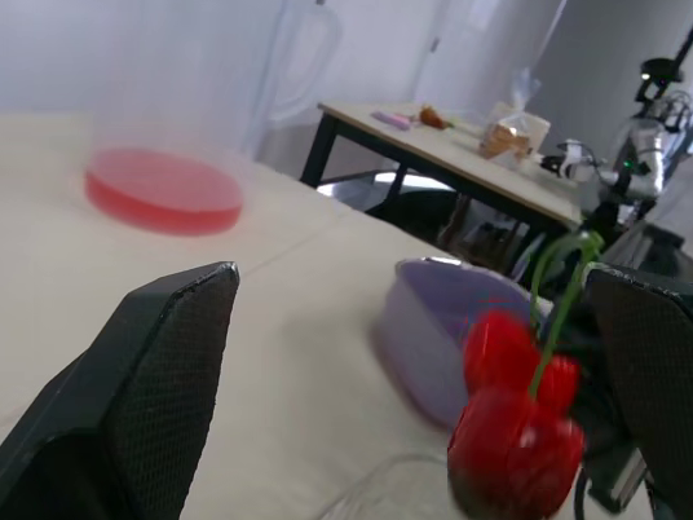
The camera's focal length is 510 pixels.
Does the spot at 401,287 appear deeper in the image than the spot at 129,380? yep
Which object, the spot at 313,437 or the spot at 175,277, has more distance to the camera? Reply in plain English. It would be the spot at 313,437.
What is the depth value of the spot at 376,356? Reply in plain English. About 0.439 m from the camera.
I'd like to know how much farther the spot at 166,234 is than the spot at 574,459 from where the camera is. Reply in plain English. Something like 0.405 m.
